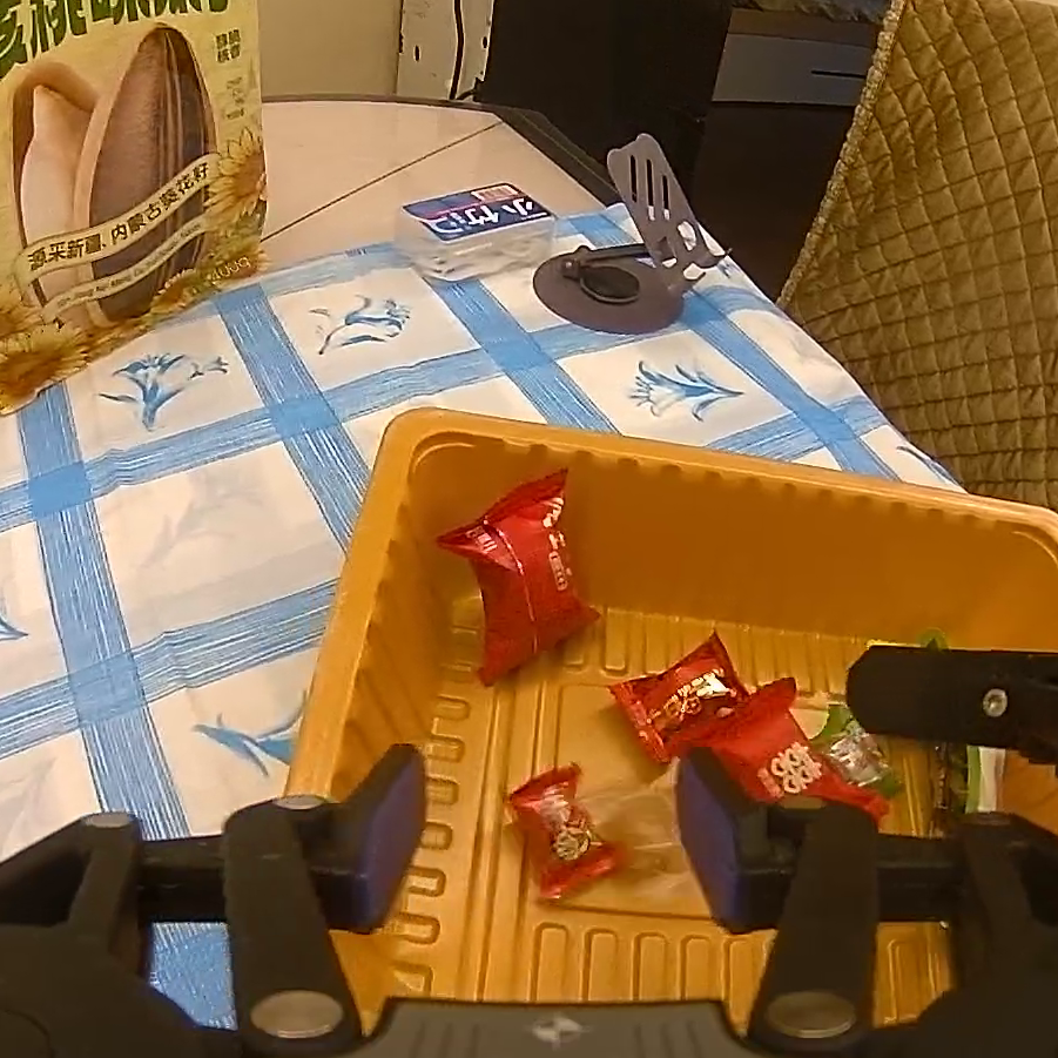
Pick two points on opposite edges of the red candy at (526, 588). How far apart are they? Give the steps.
True size ≈ 5.5 cm
Edges: (499, 501), (545, 650)
Apparent size = √((545 − 499)² + (650 − 501)²) = 156 px
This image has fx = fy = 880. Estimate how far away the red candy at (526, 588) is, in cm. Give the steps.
Distance from the camera = focal length × true size / apparent size = 880 × 5.5 / 156 = 31.0 cm
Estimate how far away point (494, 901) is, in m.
0.261
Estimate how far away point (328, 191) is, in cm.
54.8
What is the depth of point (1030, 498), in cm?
75.9
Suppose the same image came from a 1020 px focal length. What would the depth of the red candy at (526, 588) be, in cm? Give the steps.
Distance from the camera = focal length × true size / apparent size = 1020 × 5.5 / 156 = 36.0 cm
